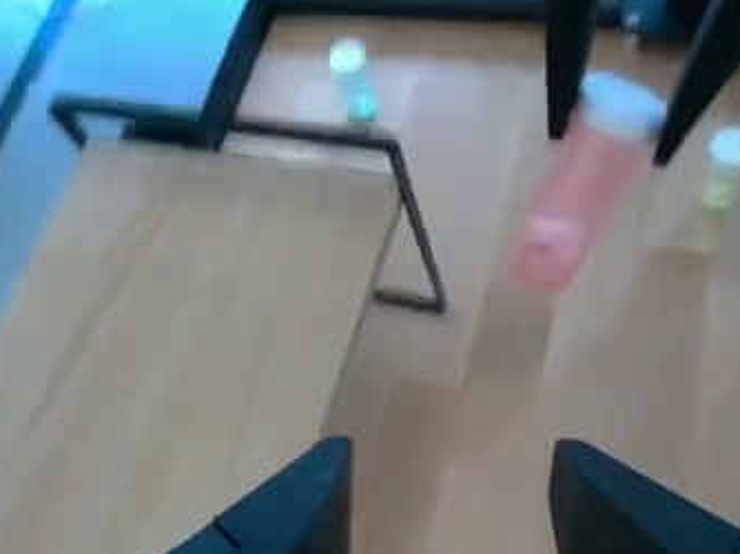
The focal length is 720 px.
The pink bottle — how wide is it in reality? 0.02 m.
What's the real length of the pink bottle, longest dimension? 0.07 m.
